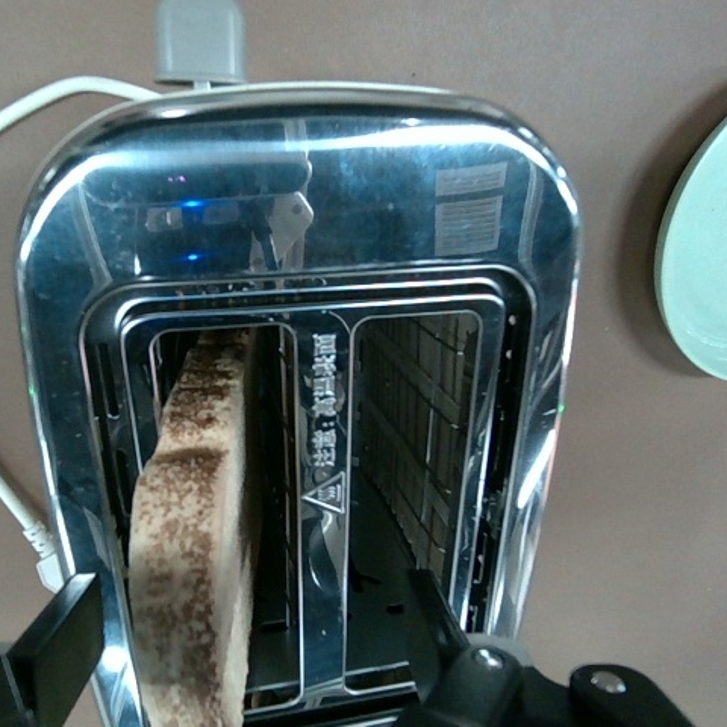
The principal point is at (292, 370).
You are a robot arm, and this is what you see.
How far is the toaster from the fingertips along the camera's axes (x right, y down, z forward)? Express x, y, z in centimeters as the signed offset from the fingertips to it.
(3.4, -9.7, -1.9)
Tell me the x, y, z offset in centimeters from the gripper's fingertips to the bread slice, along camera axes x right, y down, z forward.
(-1.2, -2.8, -3.4)
